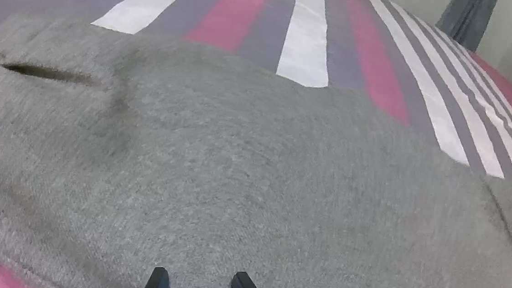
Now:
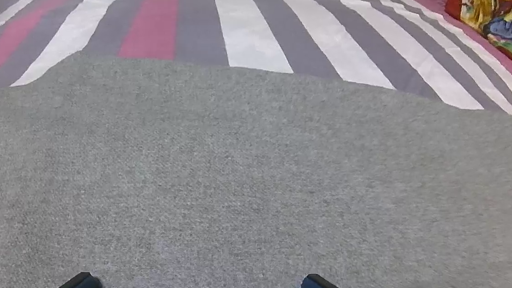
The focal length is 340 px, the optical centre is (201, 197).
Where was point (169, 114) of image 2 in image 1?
[433, 188]
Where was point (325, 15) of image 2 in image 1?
[481, 124]
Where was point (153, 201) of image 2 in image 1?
[441, 259]
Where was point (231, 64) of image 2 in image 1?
[445, 153]
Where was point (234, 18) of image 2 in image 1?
[431, 99]
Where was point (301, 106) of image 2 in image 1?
[488, 215]
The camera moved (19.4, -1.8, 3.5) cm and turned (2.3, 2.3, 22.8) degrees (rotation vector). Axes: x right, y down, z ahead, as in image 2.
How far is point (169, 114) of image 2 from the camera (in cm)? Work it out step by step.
In image 1: (433, 188)
Lens distortion: too large to triangulate
Estimated depth ≈ 21.7 cm
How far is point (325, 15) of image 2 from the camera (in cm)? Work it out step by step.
In image 1: (481, 124)
Lens distortion: too large to triangulate
Estimated depth ≈ 40.1 cm
